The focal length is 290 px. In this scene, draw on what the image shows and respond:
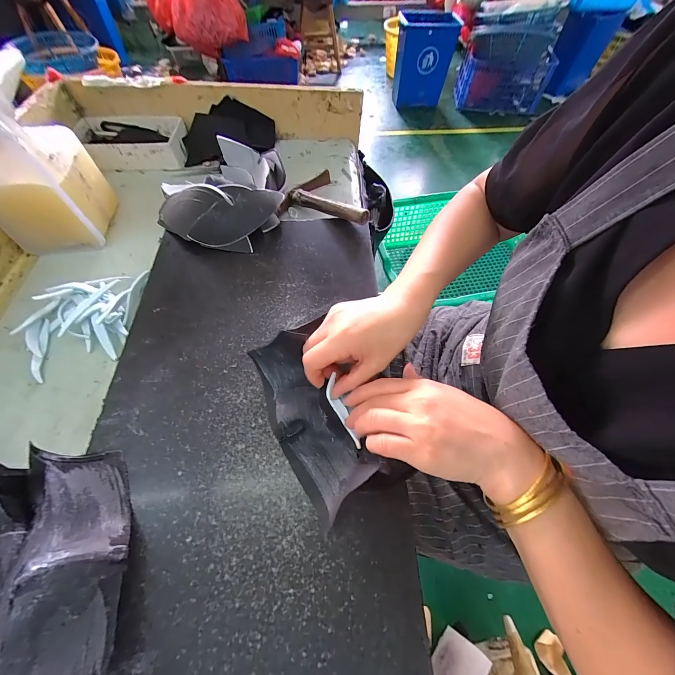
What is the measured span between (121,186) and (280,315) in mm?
445

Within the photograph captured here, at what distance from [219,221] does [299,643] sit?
17.24 inches

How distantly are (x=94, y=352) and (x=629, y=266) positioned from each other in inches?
20.06

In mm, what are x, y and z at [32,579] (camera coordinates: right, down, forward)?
(-203, 161, 196)

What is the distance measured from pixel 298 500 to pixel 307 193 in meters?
0.45

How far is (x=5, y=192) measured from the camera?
14.84 inches

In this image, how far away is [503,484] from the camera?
203 millimetres

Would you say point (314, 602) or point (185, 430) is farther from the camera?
point (185, 430)

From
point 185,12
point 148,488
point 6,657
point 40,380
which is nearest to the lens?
point 6,657

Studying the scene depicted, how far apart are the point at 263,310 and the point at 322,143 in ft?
1.45

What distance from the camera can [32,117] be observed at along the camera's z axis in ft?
1.55

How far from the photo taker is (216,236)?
0.40 metres

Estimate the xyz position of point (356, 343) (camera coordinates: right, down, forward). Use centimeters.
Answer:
(1.6, 0.5, 25.0)

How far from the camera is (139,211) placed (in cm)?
49.6

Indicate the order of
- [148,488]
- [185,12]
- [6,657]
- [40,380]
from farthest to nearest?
1. [185,12]
2. [40,380]
3. [148,488]
4. [6,657]

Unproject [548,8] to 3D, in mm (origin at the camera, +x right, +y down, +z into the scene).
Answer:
(1232, -1920, 1719)

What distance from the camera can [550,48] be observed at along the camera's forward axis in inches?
74.74

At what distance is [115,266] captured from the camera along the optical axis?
445 mm

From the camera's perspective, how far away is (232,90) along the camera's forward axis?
53.9 cm

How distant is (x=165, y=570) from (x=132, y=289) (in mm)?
323

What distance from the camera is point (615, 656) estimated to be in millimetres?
176

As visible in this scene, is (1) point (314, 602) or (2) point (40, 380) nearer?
(1) point (314, 602)

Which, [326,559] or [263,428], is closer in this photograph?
[326,559]
